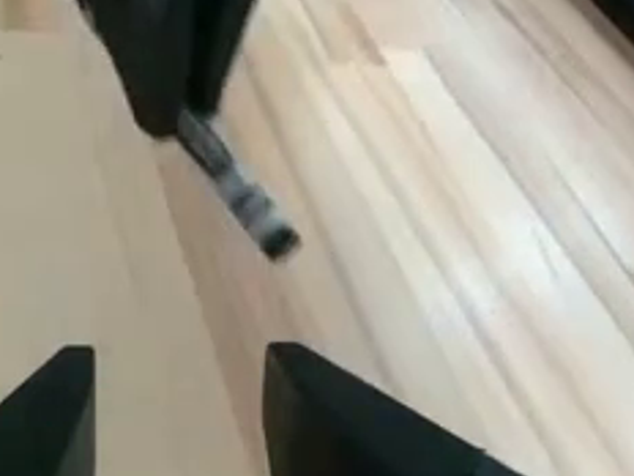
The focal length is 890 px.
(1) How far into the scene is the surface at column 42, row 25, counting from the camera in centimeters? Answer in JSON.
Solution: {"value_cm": 31.5}
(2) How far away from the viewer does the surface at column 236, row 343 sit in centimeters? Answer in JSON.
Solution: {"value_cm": 24.8}
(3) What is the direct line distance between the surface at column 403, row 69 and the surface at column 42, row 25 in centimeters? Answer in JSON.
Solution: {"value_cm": 15.1}
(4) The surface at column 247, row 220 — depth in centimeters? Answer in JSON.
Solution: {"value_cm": 19.4}
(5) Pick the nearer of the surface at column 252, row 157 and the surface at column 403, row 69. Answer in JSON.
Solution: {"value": "surface at column 252, row 157"}
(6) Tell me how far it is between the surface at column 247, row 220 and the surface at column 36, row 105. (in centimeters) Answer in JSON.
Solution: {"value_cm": 12.5}
